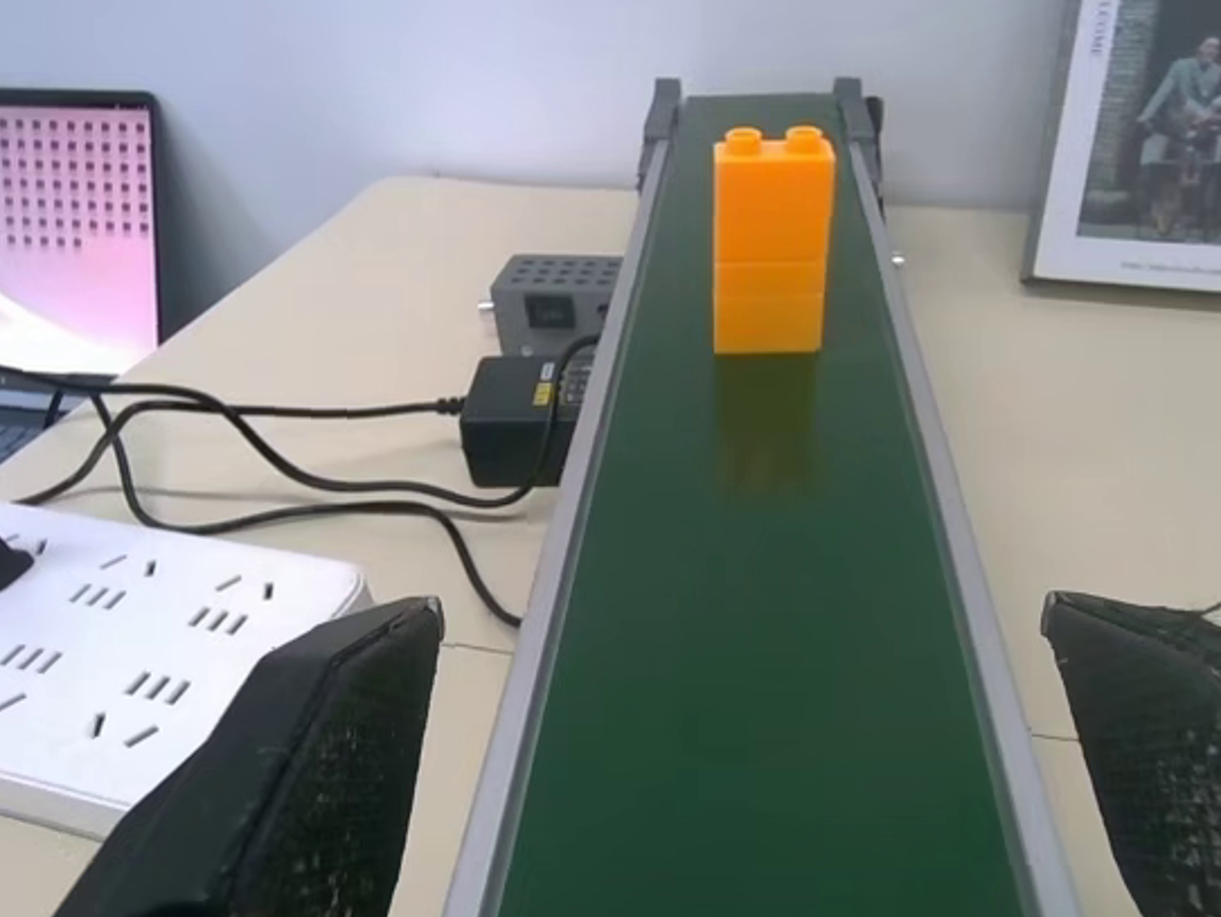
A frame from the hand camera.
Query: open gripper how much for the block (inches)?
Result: 1.2
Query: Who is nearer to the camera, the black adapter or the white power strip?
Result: white power strip
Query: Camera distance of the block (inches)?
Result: 9.8
